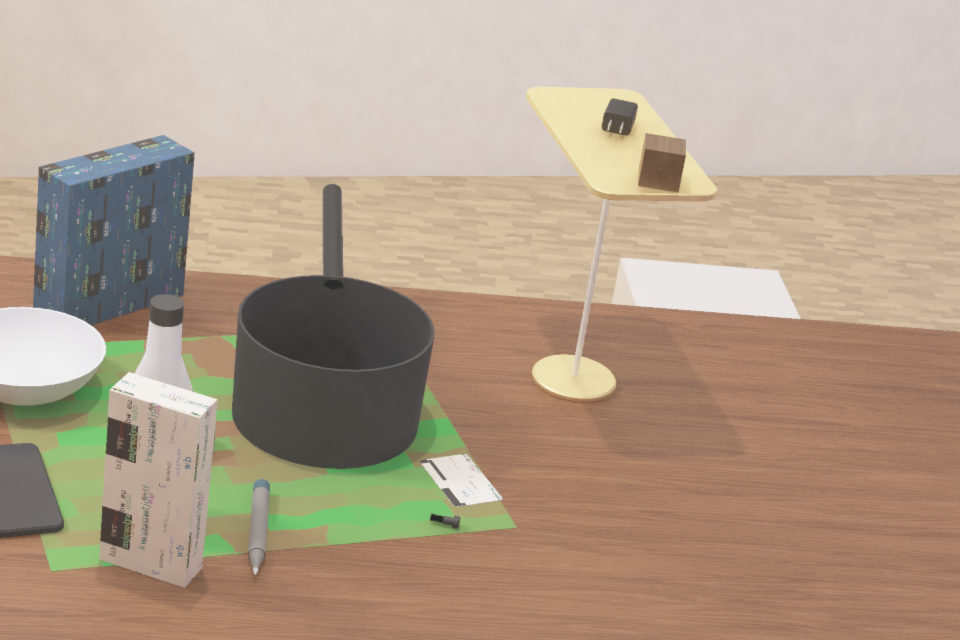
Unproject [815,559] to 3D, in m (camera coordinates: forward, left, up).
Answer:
(2.032, -0.332, -0.237)

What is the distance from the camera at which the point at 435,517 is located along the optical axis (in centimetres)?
198.9

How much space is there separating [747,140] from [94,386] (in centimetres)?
319.7

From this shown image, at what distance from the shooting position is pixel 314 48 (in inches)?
182.25

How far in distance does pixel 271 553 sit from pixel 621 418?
0.478 metres

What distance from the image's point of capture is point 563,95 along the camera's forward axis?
2.225m

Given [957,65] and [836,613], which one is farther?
[957,65]

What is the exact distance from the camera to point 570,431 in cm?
218.4

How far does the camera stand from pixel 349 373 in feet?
6.562

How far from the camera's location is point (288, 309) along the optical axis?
2168mm

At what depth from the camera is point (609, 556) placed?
1987mm

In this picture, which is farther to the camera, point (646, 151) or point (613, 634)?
point (646, 151)

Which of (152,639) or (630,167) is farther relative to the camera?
(630,167)

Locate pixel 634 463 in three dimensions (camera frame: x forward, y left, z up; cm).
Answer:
(214.4, -16.1, -15.0)

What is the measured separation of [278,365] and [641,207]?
2.955 metres

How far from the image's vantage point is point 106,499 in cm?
183.4

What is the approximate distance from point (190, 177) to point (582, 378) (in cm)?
48.5
